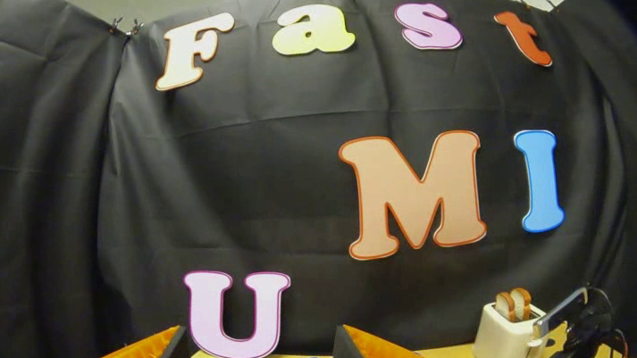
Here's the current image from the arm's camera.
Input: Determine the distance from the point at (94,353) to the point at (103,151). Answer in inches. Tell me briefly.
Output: Roughly 28.7 inches.
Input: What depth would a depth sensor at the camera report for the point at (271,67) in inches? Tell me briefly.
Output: I'd say 29.0 inches.
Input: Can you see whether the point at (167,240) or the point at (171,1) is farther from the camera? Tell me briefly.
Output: Probably the point at (171,1).
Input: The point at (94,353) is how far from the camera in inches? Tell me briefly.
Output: 18.8 inches or so.
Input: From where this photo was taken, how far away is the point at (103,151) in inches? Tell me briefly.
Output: Approximately 27.8 inches.
